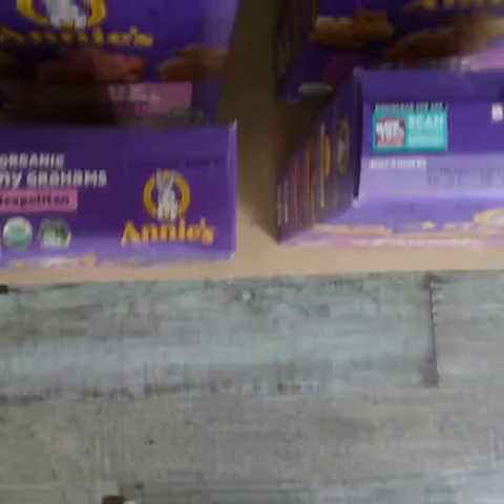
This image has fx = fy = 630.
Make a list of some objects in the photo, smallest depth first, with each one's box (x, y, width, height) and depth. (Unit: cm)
- purple snack box: [277, 69, 227, 178], 21.1 cm
- purple snack box: [276, 0, 228, 101], 31.9 cm

